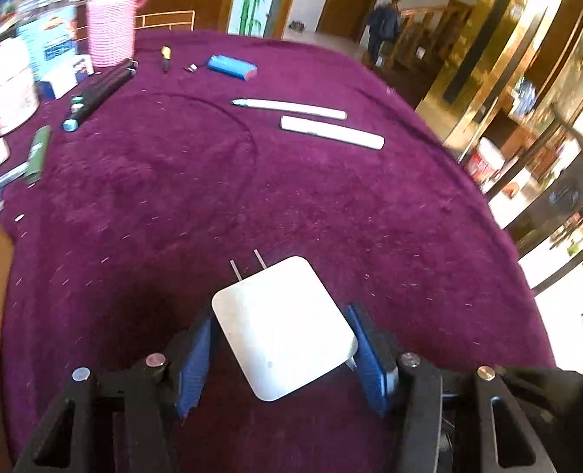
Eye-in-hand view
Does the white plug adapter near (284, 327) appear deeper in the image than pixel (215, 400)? no
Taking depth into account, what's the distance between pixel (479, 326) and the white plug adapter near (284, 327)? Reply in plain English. Around 20.9 cm, point to point.
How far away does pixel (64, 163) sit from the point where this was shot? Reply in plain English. Around 17.4 cm.
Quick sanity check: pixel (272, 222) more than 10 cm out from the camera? yes
